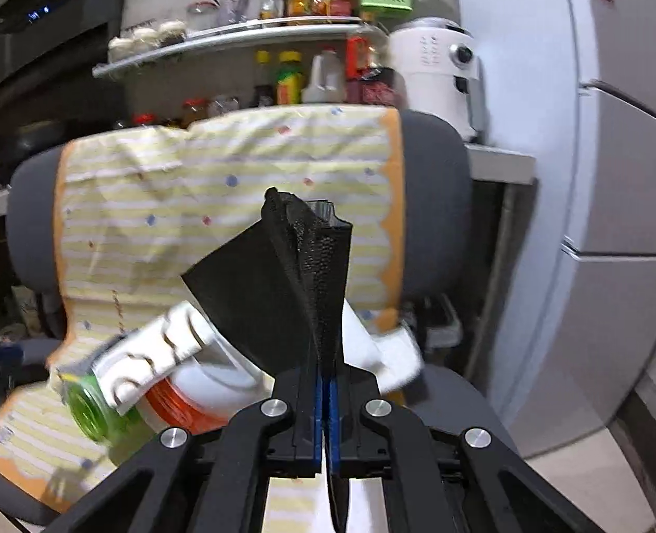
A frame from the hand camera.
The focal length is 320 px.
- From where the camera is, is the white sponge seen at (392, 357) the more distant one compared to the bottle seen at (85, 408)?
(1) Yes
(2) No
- (1) Yes
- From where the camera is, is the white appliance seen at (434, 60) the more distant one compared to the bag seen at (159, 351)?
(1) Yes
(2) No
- (1) Yes
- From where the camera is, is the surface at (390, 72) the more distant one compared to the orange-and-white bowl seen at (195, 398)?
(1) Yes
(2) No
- (1) Yes
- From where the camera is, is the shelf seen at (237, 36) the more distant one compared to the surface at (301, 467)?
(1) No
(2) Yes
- (2) Yes
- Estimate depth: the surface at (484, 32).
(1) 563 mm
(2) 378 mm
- (1) 563 mm
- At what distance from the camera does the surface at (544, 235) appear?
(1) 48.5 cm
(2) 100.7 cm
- (1) 48.5 cm
